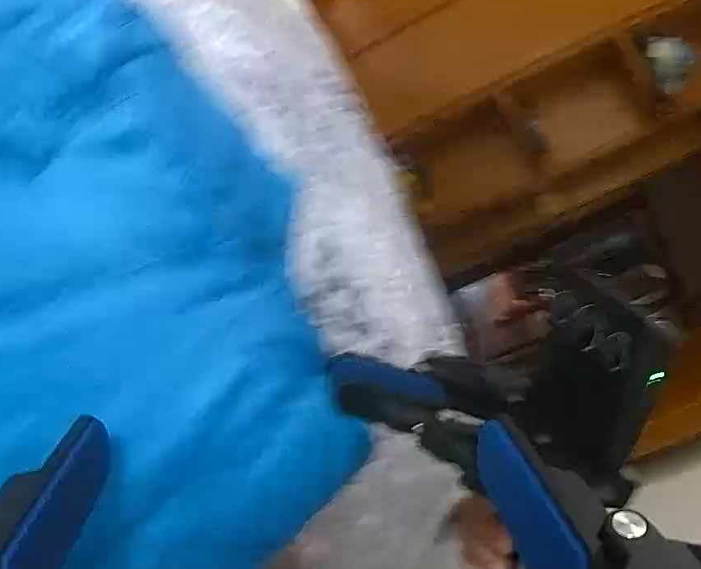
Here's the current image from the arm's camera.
(1) How far back from the lens is pixel 680,123?
Solution: 1.47 m.
(2) Depth order question: does pixel 609,84 come after pixel 684,301 going away from the camera? Reply YES or NO.
Solution: NO.
(3) Which is closest to the camera between pixel 466,8 and pixel 470,400?
Solution: Pixel 470,400.
(4) Looking at this photo, what's the depth of pixel 620,149?
Solution: 1.59 m.
